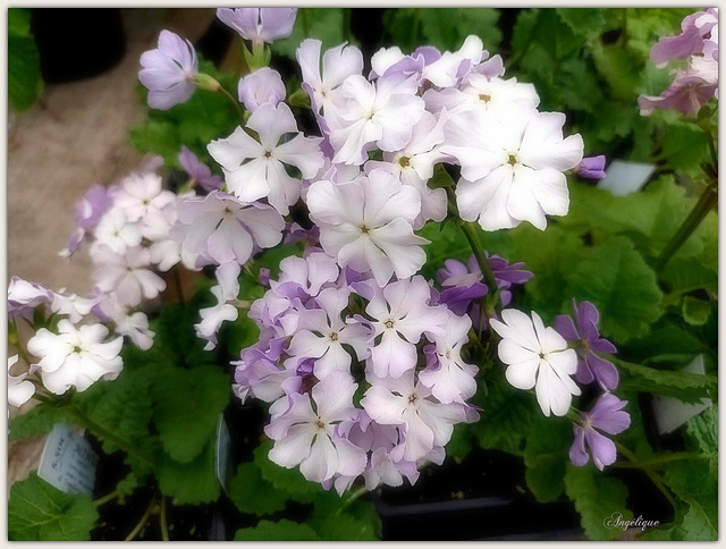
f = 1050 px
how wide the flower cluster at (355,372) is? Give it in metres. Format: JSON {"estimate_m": 0.069}
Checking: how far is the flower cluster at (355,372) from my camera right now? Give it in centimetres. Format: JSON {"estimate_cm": 32.7}
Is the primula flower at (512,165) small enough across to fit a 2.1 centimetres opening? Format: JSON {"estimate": false}
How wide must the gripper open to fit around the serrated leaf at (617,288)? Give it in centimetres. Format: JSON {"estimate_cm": 3.8}
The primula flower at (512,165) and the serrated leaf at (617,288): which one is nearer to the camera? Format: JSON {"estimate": "primula flower"}
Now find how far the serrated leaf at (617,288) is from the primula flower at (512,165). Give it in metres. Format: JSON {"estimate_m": 0.120}
